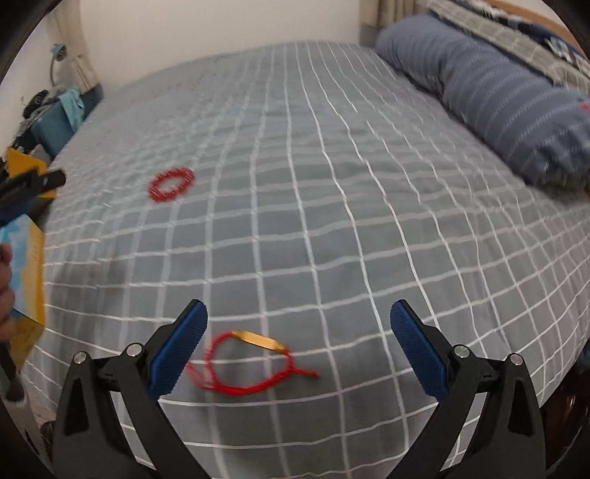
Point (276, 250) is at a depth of 21 centimetres.
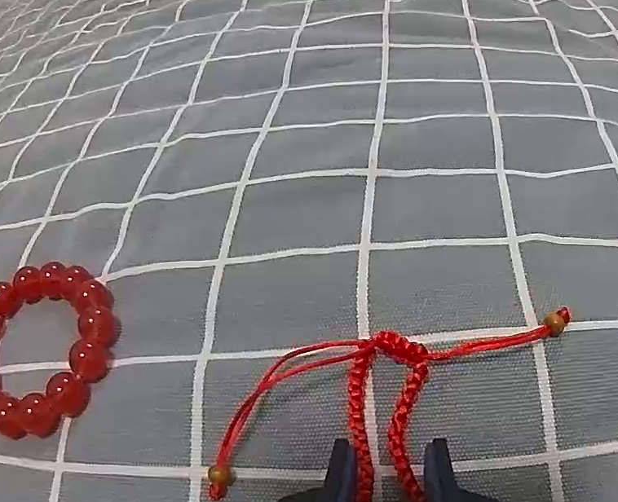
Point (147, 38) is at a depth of 31 centimetres.
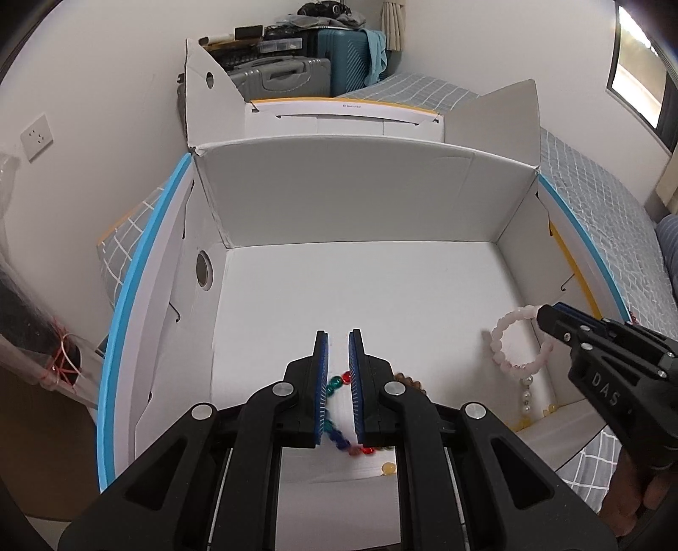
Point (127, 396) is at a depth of 8 centimetres.
